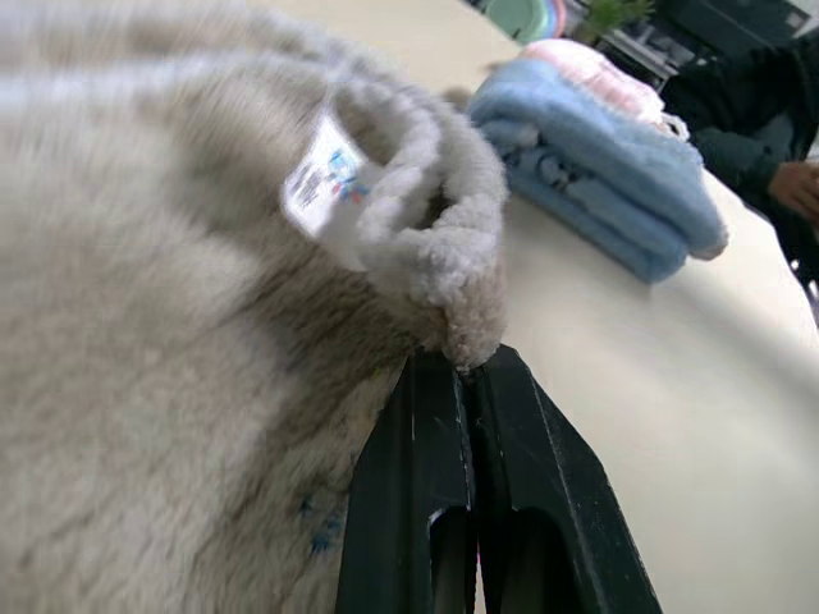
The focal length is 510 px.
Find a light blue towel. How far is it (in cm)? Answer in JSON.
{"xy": [602, 165], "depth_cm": 25.7}
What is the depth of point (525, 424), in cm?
6.9
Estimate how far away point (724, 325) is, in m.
0.28
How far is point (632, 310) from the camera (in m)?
0.24
